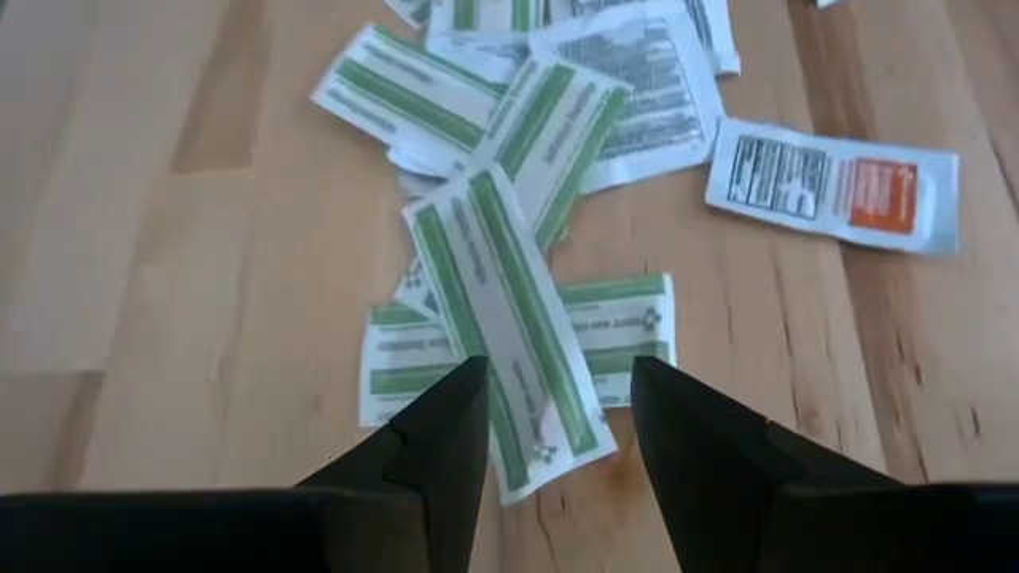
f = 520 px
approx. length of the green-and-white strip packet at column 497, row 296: 9 cm.
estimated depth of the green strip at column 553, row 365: 14 cm.
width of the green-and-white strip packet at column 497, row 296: 3 cm.
